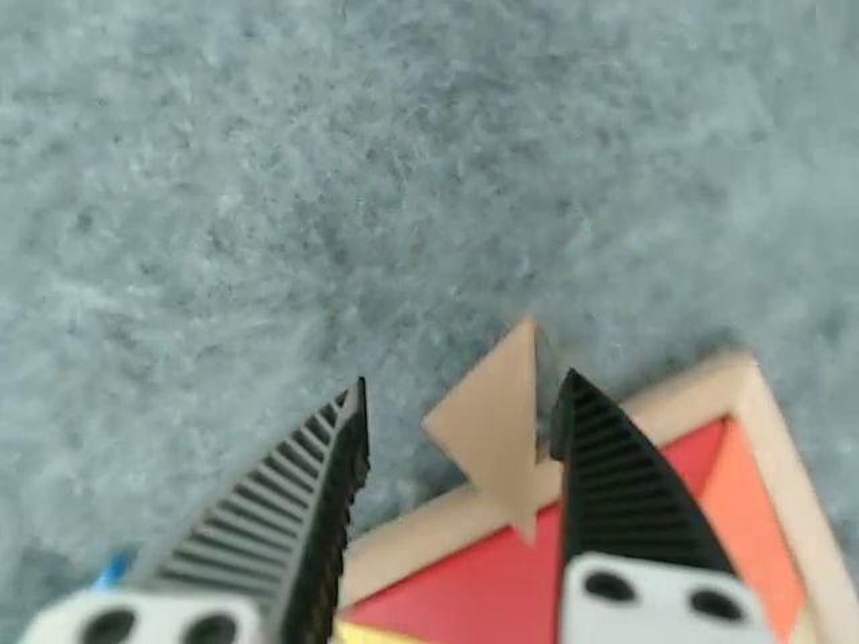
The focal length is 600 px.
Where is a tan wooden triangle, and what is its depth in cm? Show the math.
Position in the image: (485, 421)
Endpoints: (427, 430), (534, 429)
Apparent size = √((534 - 427)² + (430 - 429)²) = 107 px
Actual size ≈ 2.5 cm
Depth = focal length × actual size / apparent size = 600 × 2.5 / 107 = 14.0 cm
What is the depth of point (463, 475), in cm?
14.5
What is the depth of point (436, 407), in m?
0.143
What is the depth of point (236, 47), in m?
0.135
